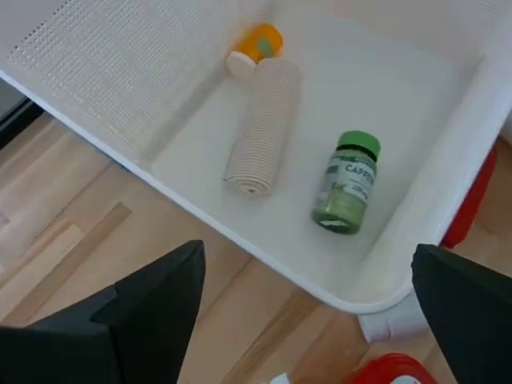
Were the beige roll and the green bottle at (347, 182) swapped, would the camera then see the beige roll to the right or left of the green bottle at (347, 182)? right
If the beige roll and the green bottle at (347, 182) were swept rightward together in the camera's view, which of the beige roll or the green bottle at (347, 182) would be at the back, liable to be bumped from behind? the beige roll
